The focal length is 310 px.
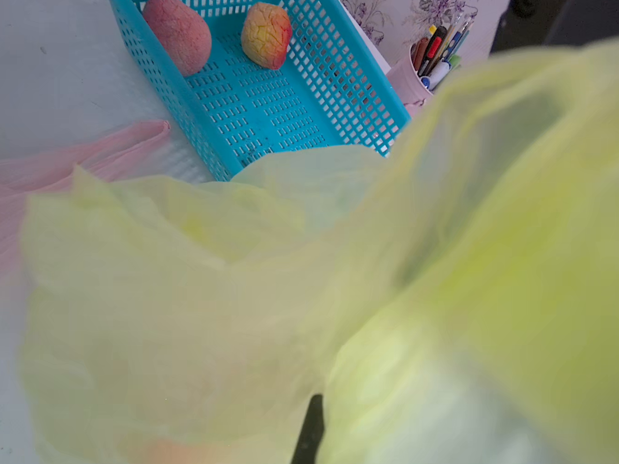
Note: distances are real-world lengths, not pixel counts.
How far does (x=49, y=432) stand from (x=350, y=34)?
476 mm

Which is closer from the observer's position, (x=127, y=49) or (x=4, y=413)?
(x=4, y=413)

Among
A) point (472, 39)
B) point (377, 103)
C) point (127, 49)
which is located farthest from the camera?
point (472, 39)

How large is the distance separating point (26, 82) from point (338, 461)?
393 mm

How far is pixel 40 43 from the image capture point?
1.044 ft

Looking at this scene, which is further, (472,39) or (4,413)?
(472,39)

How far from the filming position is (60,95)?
31.1cm

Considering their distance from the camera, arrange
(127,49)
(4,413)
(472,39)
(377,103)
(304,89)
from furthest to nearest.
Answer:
(472,39) > (304,89) > (377,103) > (127,49) > (4,413)

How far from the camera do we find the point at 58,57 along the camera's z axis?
1.054ft

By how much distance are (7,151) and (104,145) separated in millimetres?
68

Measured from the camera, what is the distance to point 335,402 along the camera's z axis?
8.8 cm

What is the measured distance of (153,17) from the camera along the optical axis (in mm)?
320

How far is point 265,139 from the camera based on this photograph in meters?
0.407

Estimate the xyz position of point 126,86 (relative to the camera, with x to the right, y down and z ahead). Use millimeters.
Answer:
(-192, -144, 344)

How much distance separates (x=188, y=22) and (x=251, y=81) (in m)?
0.109

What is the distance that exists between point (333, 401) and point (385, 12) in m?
0.732

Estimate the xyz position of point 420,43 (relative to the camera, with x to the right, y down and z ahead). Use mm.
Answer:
(161, -255, 441)

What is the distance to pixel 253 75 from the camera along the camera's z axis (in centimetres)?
42.8

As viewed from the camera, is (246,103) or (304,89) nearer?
(246,103)

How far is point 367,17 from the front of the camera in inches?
25.88

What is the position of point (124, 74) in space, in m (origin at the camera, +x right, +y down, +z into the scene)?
(-0.196, -0.158, 0.348)

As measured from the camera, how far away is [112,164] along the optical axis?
1.026 ft

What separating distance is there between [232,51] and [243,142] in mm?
129
